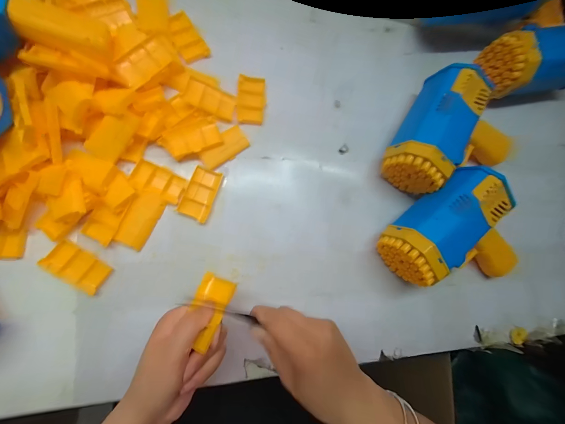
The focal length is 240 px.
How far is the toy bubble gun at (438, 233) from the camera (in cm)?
29.8
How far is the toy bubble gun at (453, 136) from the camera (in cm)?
31.2
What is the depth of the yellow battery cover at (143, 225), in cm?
28.6
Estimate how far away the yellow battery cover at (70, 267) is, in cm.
27.0
